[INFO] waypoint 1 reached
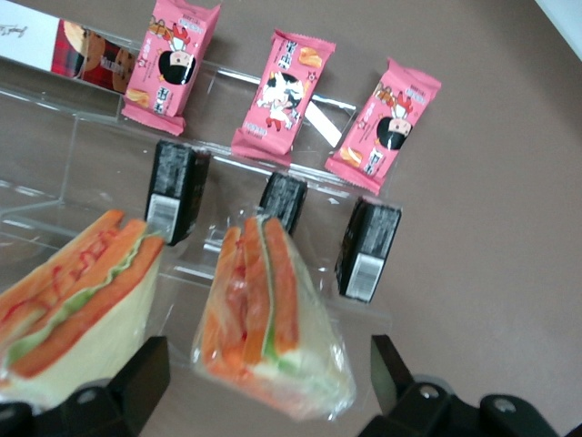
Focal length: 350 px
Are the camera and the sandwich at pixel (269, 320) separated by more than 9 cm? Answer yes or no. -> yes
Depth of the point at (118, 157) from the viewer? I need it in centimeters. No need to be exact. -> 38 cm
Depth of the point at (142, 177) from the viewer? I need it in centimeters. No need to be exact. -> 39 cm
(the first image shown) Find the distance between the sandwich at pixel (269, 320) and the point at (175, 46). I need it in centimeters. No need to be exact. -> 26 cm
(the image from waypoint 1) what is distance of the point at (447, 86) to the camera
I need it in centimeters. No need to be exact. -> 38 cm
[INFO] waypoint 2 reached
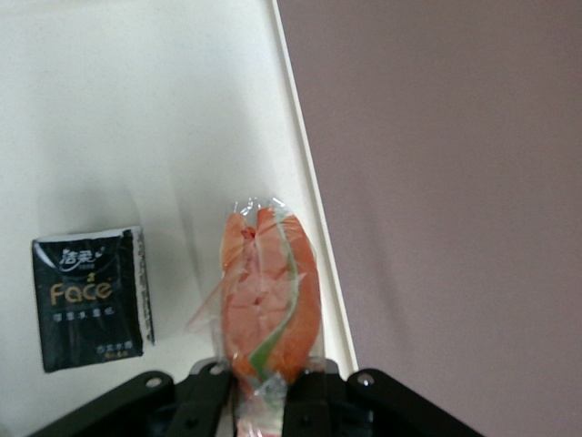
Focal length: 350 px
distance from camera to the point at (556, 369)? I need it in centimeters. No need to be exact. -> 25 cm
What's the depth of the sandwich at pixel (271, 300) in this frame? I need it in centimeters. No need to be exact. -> 12 cm
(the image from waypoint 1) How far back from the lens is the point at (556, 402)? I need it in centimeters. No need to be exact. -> 43 cm
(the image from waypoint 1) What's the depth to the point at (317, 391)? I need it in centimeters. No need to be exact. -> 21 cm
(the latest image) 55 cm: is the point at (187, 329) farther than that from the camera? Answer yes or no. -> no
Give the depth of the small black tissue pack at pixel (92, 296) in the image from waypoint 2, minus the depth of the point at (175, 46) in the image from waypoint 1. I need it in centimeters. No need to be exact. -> -11 cm
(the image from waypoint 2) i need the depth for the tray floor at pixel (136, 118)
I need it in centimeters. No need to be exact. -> 23 cm
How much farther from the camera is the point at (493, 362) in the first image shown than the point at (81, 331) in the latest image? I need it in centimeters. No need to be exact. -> 23 cm
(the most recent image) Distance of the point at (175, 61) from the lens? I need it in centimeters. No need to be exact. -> 23 cm
